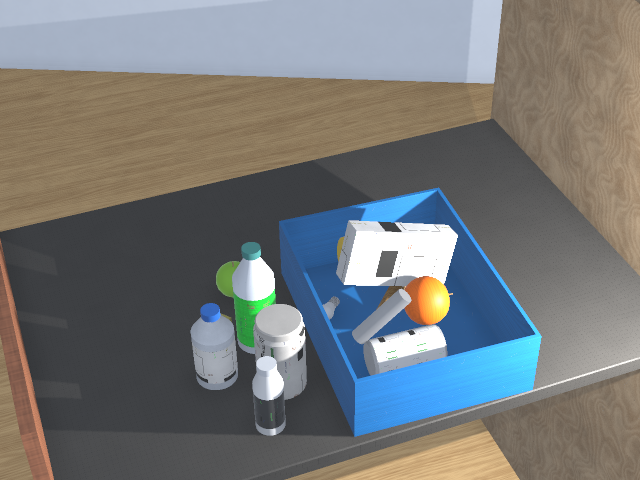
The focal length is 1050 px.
From where the picture was taken, point [21, 205] is about 3.5 m away.
Point [490, 248] lies at a distance from the box at pixel [394, 253] of about 0.3 m.
Of point [343, 171] and the can at pixel [404, 349], the one nearer the lens is the can at pixel [404, 349].
The vector from point [465, 213] to the can at pixel [404, 349] has a length of 0.5 m.
From the camera's viewpoint, the closer of the box at pixel [394, 253] and point [491, 458] is the box at pixel [394, 253].
Relative to the camera, the bottle at pixel [251, 293] sits at a depth of 1.7 m.
From where the picture was taken, point [465, 213] is about 2.0 m away.
Seen from the camera, point [440, 311] lies at a depth of 1.7 m.
